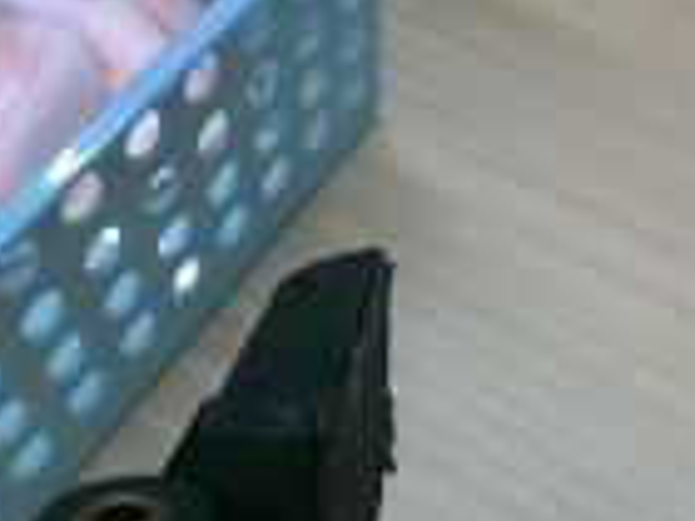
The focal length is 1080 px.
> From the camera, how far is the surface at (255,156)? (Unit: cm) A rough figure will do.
22 centimeters
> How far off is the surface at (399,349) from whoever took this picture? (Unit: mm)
237 millimeters
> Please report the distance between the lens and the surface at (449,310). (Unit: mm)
242 millimeters
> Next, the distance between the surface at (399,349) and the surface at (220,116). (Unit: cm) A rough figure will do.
7 centimeters
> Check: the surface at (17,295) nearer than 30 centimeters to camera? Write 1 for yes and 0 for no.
1
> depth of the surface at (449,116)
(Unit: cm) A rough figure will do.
27 centimeters
